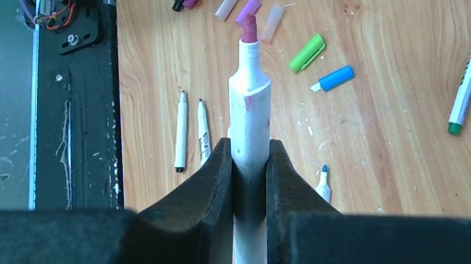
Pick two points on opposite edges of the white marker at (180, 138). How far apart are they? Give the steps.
Actual span ≈ 8.3 cm
Edge pixels: (179, 171), (183, 91)
Span in pixels = √((183 - 179)² + (171 - 91)²) = 80 px
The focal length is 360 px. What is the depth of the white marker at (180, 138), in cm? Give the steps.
Distance = focal length × actual span / span in pixels = 360 × 8.3 / 80 = 37.4 cm
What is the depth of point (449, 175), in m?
0.281
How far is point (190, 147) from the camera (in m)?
0.366
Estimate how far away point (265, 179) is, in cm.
12.0
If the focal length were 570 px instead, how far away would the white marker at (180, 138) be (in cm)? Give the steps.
Distance = focal length × actual span / span in pixels = 570 × 8.3 / 80 = 59.1 cm
